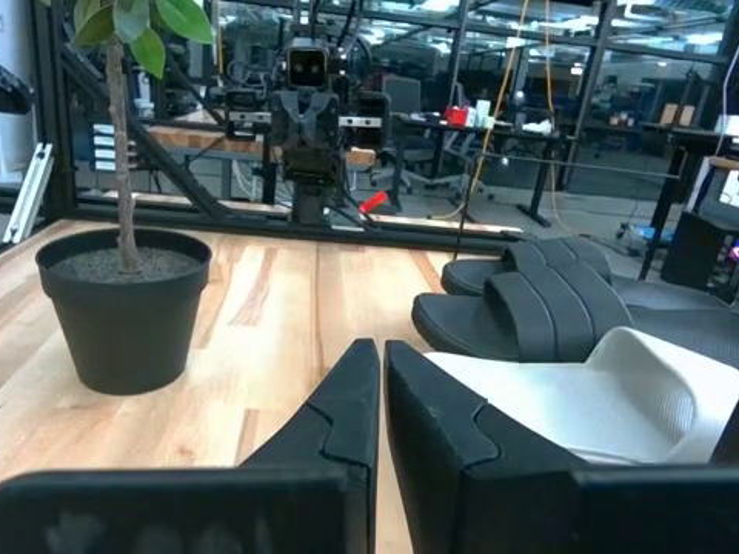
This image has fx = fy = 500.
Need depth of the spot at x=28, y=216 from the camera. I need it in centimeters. approximately 62.9 centimeters
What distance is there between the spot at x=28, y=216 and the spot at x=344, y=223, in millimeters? approximately 434 millimeters
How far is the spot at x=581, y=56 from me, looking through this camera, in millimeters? approximately 4795 millimeters
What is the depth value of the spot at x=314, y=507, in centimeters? approximately 3.5 centimeters
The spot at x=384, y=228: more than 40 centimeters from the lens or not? yes
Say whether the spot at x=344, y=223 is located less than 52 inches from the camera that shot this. yes
